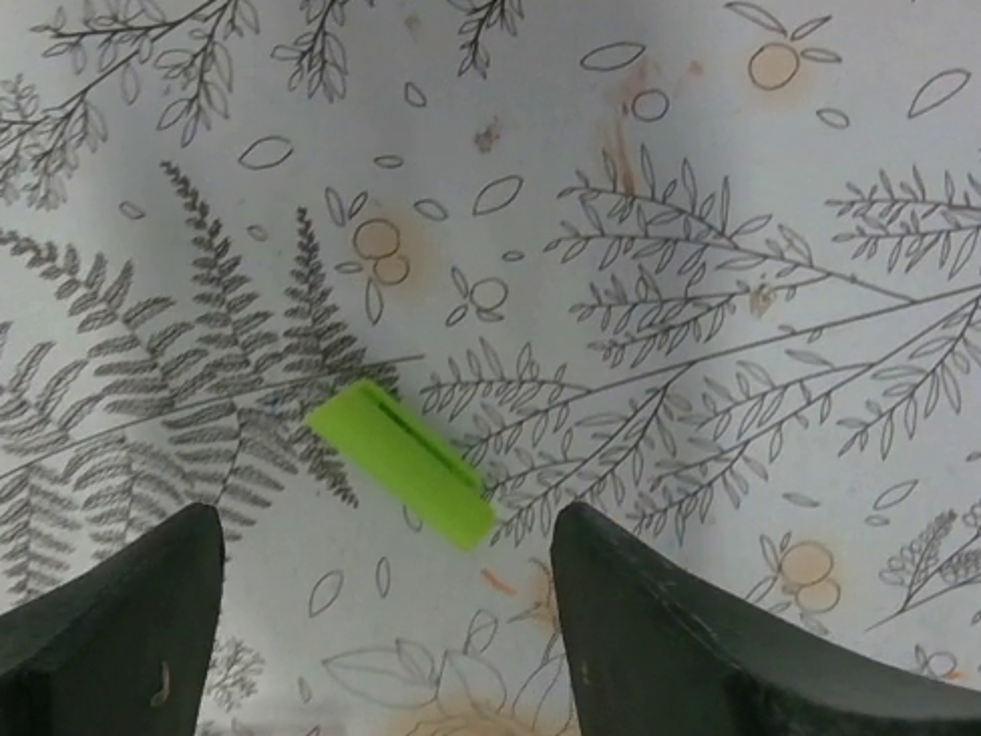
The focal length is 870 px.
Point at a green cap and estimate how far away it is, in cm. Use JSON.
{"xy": [407, 463], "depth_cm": 17.0}
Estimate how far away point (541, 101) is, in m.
0.161
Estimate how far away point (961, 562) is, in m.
0.174
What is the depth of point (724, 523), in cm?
17.7
